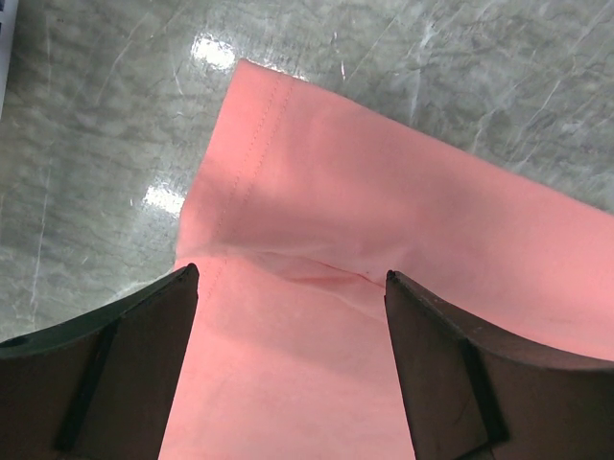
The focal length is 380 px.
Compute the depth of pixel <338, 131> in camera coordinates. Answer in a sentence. The z-distance from the camera to pixel <338, 131> is 0.178 metres.
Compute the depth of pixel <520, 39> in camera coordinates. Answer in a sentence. The z-distance from the camera to pixel <520, 39> is 0.164 metres.
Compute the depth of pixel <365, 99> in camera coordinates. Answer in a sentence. The z-distance from the camera to pixel <365, 99> is 0.174 metres.
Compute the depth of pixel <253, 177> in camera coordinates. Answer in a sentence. The z-distance from the camera to pixel <253, 177> is 0.185 metres.
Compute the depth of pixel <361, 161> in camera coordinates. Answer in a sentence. The z-distance from the camera to pixel <361, 161> is 0.182 metres.
